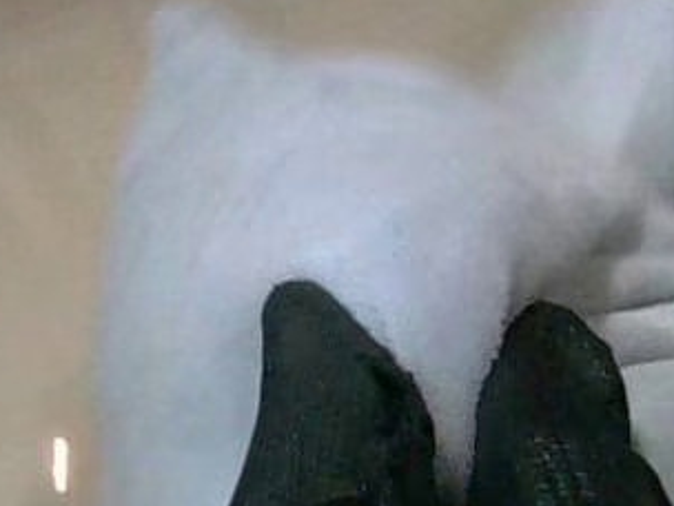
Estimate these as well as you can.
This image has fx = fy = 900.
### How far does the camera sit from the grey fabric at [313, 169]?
4.4 in

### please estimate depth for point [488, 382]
3.0 in

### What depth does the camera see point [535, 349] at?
3.0 in

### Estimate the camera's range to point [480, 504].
2.7 in

